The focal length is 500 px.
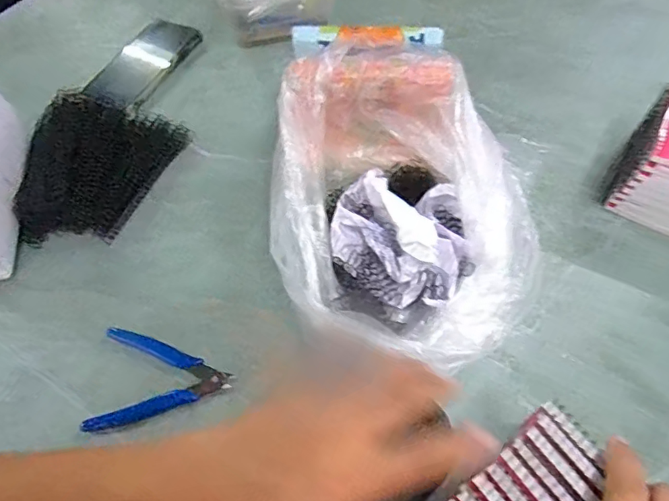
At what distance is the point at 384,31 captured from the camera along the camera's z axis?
0.496m

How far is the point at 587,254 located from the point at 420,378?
29.3 centimetres

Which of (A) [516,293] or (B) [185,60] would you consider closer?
(A) [516,293]

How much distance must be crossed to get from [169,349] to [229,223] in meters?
0.147

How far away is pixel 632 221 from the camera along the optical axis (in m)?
0.501

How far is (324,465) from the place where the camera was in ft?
0.830

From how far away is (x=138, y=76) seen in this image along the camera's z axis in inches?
25.02

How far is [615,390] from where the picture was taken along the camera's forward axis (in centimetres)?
40.6

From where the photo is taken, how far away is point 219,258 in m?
0.494

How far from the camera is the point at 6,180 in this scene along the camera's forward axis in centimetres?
48.3

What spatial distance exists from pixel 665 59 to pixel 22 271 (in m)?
0.794

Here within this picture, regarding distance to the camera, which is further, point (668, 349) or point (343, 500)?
point (668, 349)

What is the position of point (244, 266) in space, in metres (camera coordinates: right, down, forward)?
(-0.088, 0.016, 0.485)

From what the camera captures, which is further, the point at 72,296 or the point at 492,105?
the point at 492,105

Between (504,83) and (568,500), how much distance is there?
49.9 centimetres

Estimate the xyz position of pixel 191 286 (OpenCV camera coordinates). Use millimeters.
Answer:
(-139, 35, 483)

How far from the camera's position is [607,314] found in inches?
17.58

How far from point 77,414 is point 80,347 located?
2.69 inches

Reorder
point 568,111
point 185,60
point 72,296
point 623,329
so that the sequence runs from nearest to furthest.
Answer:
point 623,329
point 72,296
point 568,111
point 185,60

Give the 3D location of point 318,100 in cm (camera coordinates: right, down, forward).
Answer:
(-1.4, -13.6, 45.0)

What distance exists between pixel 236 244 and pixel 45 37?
0.535 meters

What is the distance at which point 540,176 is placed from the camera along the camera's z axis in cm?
54.0

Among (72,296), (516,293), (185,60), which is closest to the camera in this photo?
(516,293)
